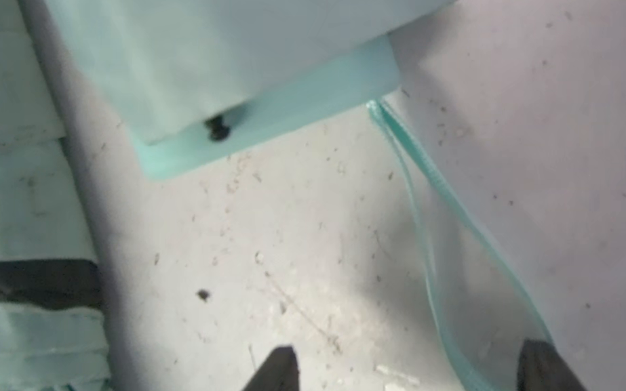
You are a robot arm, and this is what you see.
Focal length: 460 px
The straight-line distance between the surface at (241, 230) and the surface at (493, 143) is 7 centimeters.
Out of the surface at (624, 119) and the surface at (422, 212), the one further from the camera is the surface at (422, 212).
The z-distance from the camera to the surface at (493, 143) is 10 centimeters.
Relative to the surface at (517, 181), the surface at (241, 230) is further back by 4 centimeters.
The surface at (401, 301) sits 12 centimeters from the camera.
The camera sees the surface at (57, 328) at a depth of 14 centimeters.
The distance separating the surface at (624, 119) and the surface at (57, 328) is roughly 15 centimeters.
